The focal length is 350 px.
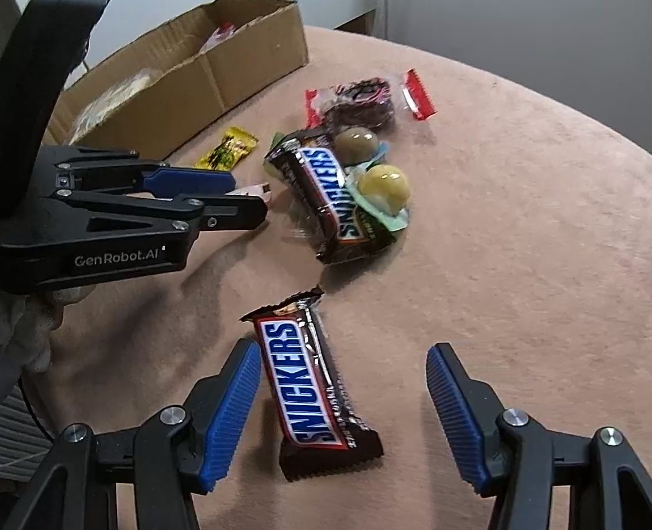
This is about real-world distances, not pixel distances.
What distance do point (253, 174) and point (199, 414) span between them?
176mm

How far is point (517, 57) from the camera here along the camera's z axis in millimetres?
532

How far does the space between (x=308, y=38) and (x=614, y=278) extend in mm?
357

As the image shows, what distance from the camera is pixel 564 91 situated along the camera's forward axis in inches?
20.06

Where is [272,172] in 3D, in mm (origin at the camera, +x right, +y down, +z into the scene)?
(-35, -59, 219)

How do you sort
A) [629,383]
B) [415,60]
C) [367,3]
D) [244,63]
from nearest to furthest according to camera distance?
[629,383]
[244,63]
[415,60]
[367,3]

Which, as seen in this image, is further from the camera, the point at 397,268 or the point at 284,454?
the point at 397,268

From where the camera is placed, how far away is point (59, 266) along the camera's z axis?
0.304 ft

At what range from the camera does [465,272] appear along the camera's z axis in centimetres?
16.5

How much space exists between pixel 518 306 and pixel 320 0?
26.63 inches

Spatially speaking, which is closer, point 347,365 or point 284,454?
point 284,454

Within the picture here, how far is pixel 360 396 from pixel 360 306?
0.142 ft

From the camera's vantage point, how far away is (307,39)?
31.8cm

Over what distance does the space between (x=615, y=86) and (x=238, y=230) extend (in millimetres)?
698

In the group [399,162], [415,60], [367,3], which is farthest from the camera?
[367,3]

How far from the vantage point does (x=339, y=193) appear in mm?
170

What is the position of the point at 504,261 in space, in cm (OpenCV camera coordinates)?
(9.2, -0.2, 16.3)

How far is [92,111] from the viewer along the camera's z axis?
241 mm

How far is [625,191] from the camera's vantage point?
169 millimetres

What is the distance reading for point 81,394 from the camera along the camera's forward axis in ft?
0.518

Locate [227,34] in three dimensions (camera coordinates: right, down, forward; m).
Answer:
(-0.092, -0.209, 0.260)

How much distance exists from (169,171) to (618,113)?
73.9 cm

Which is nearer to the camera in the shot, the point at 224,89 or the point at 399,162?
the point at 399,162
